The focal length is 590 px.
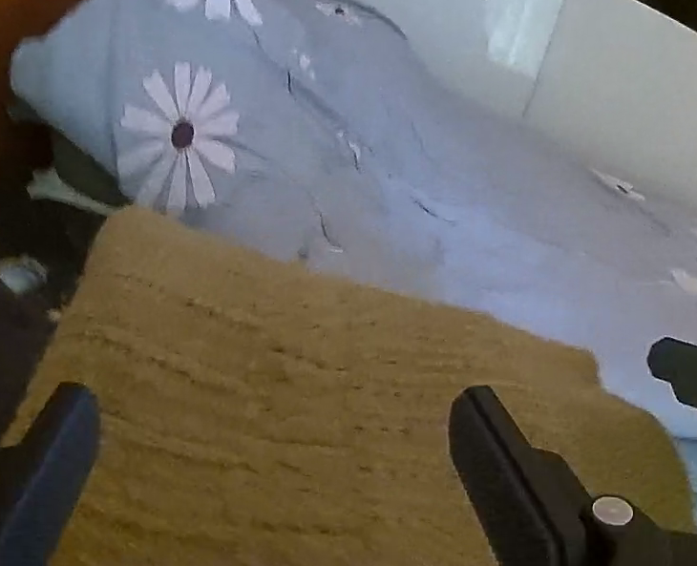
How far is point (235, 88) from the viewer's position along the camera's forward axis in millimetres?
605

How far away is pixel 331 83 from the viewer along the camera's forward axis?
2.859ft

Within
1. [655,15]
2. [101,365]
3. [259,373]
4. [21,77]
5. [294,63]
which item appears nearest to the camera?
[101,365]

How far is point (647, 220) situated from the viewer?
132.6cm

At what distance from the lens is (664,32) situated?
61.76 inches

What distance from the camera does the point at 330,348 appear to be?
225 millimetres

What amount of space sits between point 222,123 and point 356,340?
1.350ft

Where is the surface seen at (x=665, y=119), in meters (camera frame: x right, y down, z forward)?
(1.077, -0.511, 1.713)

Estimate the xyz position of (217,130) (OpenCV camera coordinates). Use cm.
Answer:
(-13.1, -15.4, 57.0)

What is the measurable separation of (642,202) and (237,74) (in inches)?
49.93

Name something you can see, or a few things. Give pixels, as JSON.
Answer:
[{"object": "tan knitted sweater", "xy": [288, 468]}]

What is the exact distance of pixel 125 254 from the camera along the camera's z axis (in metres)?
0.214

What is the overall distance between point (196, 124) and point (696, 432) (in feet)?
2.435

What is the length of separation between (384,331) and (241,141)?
404 mm

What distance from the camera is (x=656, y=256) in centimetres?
113.3

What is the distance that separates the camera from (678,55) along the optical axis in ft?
5.248

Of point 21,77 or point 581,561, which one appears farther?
point 21,77

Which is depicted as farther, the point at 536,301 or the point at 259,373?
the point at 536,301
